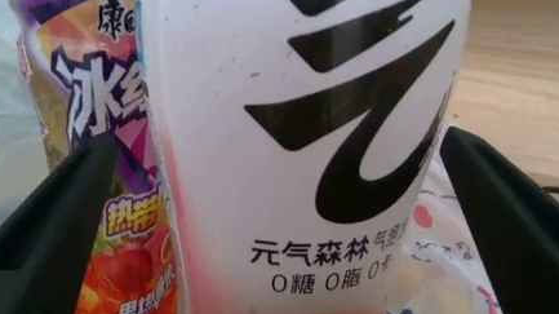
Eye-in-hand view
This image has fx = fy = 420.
Compare the tea bottle at 85,122 with the surface at 377,238: which one is closer to the camera?
Answer:
surface at 377,238
Compare the surface at 545,84 with the surface at 386,193: which one is closer to the camera?
Answer:
surface at 386,193
Compare the surface at 0,250 with the surface at 542,88: which one is closer to the camera?
Answer:
surface at 0,250
